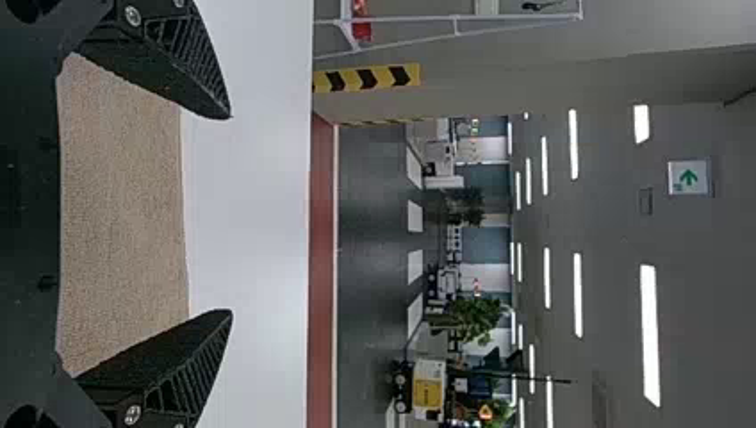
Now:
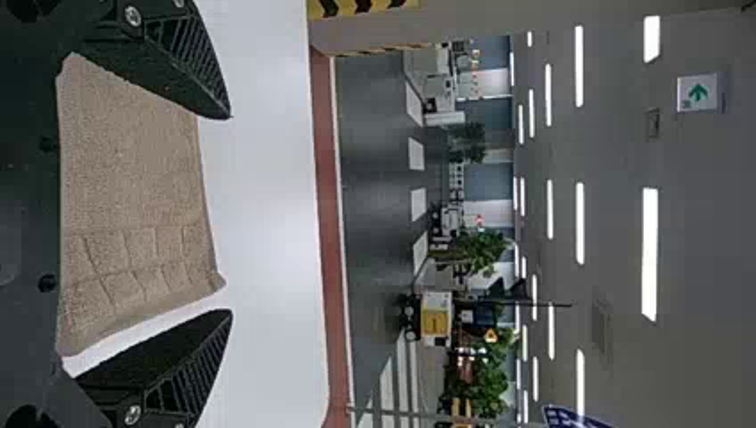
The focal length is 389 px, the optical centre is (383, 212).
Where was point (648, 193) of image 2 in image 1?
[645, 270]
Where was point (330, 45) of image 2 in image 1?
[335, 115]
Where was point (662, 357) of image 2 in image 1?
out of view
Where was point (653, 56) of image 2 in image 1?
[643, 139]
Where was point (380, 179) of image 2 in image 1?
[377, 241]
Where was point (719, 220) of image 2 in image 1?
[719, 304]
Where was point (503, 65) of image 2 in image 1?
[501, 133]
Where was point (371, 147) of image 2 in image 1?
[370, 209]
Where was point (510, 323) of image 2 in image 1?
[507, 395]
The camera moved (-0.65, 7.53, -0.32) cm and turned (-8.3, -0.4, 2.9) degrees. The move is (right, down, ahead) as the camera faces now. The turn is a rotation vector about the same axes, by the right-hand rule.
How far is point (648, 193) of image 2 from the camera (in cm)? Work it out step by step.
In image 1: (645, 270)
Lens distortion: small
Corrected for the turn = (645, 270) rotated by (8.3, 0.4, -2.9) degrees = (648, 200)
Parallax in y = 200 - 193 = 7 px, too small to triangulate
Estimated depth ≈ 358.9 cm
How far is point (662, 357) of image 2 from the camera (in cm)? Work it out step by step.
In image 1: out of view, so can't triangulate
Estimated depth ≈ 342.9 cm
